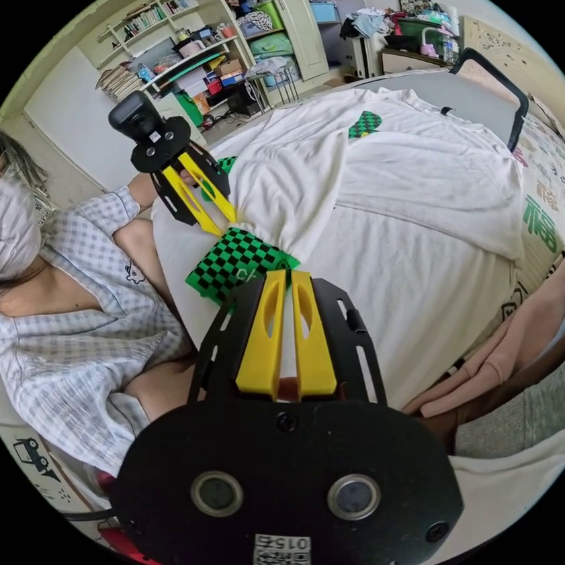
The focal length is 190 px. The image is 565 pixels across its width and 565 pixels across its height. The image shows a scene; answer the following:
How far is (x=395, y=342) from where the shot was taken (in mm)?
145

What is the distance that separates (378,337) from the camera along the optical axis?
14.9 cm

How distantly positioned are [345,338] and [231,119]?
8.213 ft

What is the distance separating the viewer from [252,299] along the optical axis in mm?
95

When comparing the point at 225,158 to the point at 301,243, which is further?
the point at 225,158

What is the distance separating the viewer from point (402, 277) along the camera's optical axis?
0.521ft

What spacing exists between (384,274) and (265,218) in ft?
0.502

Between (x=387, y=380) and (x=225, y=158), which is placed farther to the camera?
(x=225, y=158)

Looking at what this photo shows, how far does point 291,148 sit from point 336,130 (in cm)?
8.8

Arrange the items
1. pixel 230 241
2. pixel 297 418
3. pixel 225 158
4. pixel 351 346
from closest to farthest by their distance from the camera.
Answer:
pixel 297 418 → pixel 351 346 → pixel 230 241 → pixel 225 158

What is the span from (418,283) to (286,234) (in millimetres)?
147

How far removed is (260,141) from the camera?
30.8cm

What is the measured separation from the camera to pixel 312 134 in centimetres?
27.6

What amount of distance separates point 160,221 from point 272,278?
353 mm

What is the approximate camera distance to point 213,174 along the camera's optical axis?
0.664 ft

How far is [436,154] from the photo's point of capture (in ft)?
0.606

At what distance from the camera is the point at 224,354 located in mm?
70

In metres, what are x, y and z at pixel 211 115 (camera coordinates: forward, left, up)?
(1.638, 0.877, 1.963)

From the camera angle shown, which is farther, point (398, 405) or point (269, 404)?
point (398, 405)

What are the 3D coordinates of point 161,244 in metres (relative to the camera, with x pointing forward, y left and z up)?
(0.306, 0.223, 0.068)

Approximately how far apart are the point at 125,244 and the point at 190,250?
272 mm

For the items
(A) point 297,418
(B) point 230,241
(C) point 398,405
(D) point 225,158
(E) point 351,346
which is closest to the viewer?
(A) point 297,418

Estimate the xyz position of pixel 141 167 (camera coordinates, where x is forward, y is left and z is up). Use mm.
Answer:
(160, 166, 130)
